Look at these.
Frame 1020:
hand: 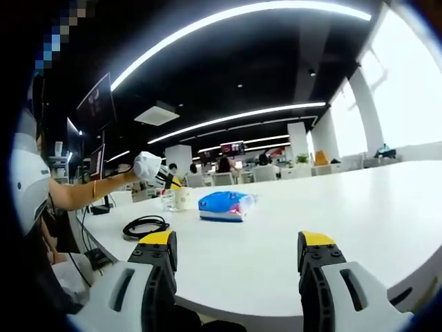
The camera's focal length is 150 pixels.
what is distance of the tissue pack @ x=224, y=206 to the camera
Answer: 38 centimeters
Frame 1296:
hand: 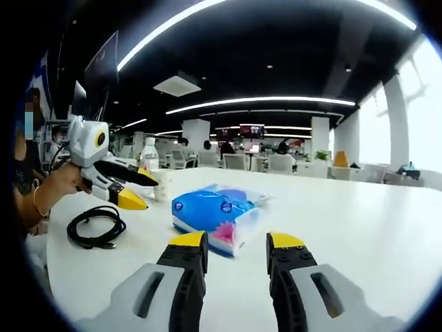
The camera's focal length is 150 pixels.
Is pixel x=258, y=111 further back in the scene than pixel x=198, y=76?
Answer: Yes
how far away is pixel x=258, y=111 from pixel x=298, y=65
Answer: 283 centimeters
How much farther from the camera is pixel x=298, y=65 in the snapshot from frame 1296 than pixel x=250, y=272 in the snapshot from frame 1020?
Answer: 238 centimeters
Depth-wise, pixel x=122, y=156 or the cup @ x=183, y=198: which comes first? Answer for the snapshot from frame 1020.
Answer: The cup @ x=183, y=198
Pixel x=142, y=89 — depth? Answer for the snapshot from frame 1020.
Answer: 262 centimeters
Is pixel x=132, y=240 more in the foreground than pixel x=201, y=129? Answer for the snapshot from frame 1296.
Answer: Yes
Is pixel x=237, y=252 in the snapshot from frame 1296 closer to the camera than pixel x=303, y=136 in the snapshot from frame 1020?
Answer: Yes
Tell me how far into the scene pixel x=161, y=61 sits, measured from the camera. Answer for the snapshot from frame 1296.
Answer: 243 centimeters
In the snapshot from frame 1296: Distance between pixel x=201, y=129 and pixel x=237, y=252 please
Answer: 553 centimeters
